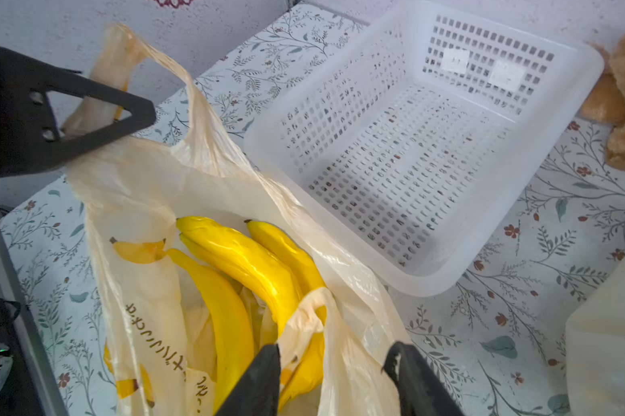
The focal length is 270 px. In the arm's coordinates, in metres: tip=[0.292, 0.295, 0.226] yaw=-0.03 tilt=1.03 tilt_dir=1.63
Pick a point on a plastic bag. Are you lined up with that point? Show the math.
Plastic bag: pixel (141, 183)
Spot straight below the gripper: (368, 379)
Gap right in the picture: about -0.168 m
Gap up in the picture: about 0.122 m
Picture right, in the arm's axes = (cos(yaw), sin(yaw)) = (cos(-0.03), sin(-0.03)) = (1.000, -0.030)
Picture up, in the arm's axes = (-sin(yaw), cos(yaw)) = (0.030, 1.000)
Move = gap right * picture right + gap up * picture up = -0.168 * (1.000, -0.030) + 0.122 * (0.030, 1.000) = (-0.164, 0.127) m
Goal = tip + move = (0.292, 0.295) + (-0.164, 0.127) = (0.128, 0.422) m
Distance to move = sqrt((-0.164)^2 + 0.127^2) = 0.207 m
Lined up (within 0.02 m)? 0.207 >= 0.02, so no
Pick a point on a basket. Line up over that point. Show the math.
Basket: pixel (412, 136)
Spot straight below the gripper: (368, 379)
Gap right in the picture: about 0.082 m
Gap up in the picture: about 0.297 m
Picture right, in the arm's axes = (cos(yaw), sin(yaw)) = (cos(-0.03), sin(-0.03)) = (1.000, -0.030)
Picture up, in the arm's axes = (-sin(yaw), cos(yaw)) = (0.030, 1.000)
Move = gap right * picture right + gap up * picture up = 0.082 * (1.000, -0.030) + 0.297 * (0.030, 1.000) = (0.091, 0.295) m
Goal = tip + move = (0.292, 0.295) + (0.091, 0.295) = (0.383, 0.590) m
Distance to move = sqrt(0.091^2 + 0.295^2) = 0.309 m
Lined up before moving (within 0.02 m)? 0.309 >= 0.02, so no
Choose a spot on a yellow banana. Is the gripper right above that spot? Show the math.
Yellow banana: pixel (233, 332)
Spot straight below the gripper: (368, 379)
Gap right in the picture: about -0.128 m
Gap up in the picture: about 0.035 m
Picture right, in the arm's axes = (cos(yaw), sin(yaw)) = (cos(-0.03), sin(-0.03)) = (1.000, -0.030)
Picture up, in the arm's axes = (-sin(yaw), cos(yaw)) = (0.030, 1.000)
Move = gap right * picture right + gap up * picture up = -0.128 * (1.000, -0.030) + 0.035 * (0.030, 1.000) = (-0.127, 0.039) m
Goal = tip + move = (0.292, 0.295) + (-0.127, 0.039) = (0.165, 0.334) m
Distance to move = sqrt((-0.127)^2 + 0.039^2) = 0.133 m
Lined up (within 0.02 m)? 0.133 >= 0.02, so no
